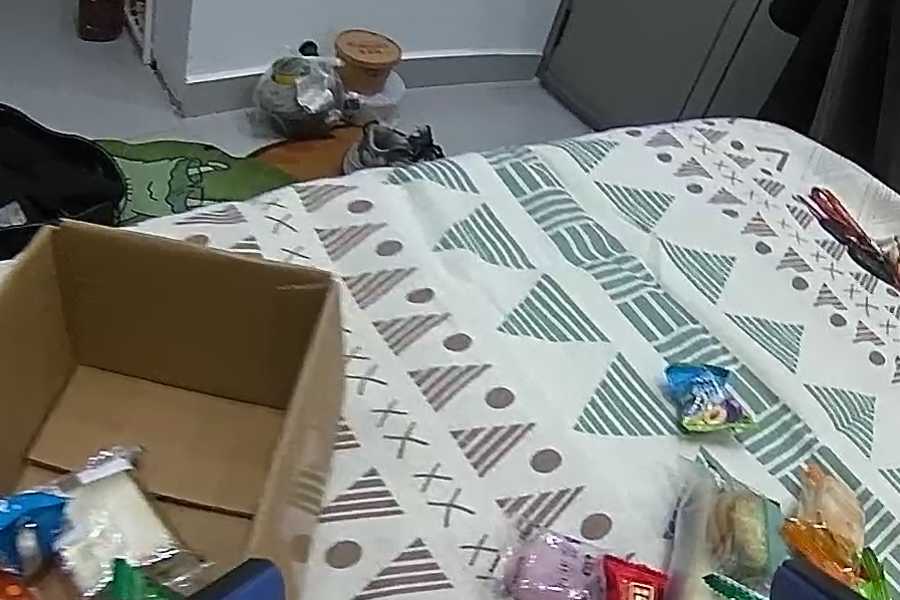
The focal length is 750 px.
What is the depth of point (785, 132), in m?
0.80
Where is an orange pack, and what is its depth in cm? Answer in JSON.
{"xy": [827, 521], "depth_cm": 36.0}
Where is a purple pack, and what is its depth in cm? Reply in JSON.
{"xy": [553, 572], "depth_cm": 33.5}
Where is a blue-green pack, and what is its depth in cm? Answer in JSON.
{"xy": [702, 398], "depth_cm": 45.1}
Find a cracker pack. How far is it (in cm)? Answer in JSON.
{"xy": [723, 551], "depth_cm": 34.0}
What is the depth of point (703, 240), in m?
0.60
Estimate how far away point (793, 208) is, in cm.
68.3
